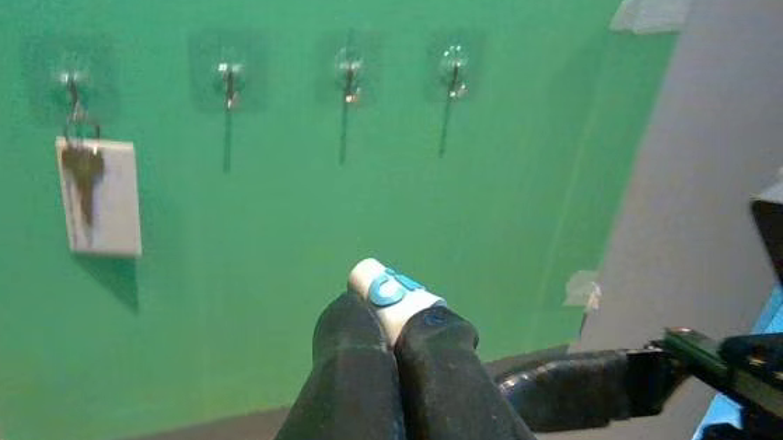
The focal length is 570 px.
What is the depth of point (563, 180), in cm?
56.5
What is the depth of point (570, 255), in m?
0.625
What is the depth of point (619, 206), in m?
0.621
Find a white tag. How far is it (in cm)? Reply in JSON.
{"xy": [98, 196], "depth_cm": 37.4}
